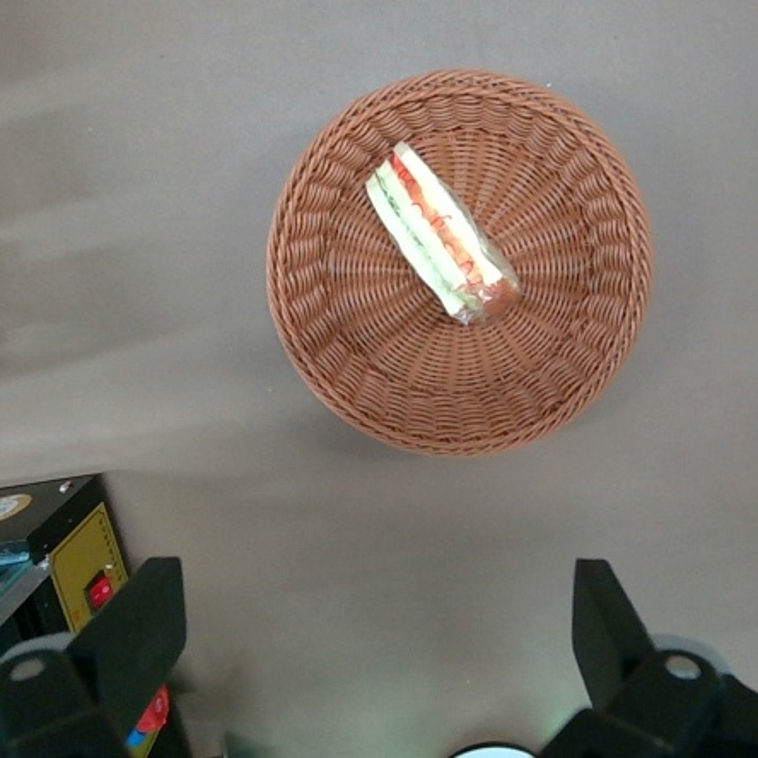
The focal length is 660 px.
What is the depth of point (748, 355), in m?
0.580
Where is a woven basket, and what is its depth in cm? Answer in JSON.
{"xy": [431, 383], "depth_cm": 57.0}
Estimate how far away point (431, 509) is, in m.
0.613
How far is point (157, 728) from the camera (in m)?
0.598
